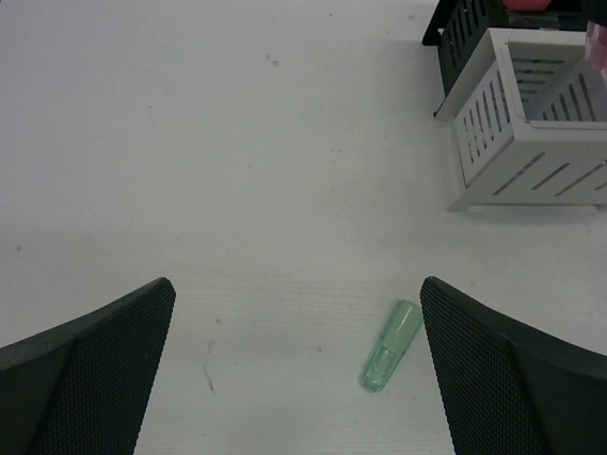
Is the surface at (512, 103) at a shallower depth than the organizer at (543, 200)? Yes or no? Yes
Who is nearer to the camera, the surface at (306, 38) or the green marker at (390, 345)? green marker at (390, 345)
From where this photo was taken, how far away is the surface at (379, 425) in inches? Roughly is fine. 13
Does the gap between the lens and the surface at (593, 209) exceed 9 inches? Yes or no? Yes
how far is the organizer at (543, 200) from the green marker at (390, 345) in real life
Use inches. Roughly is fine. 8
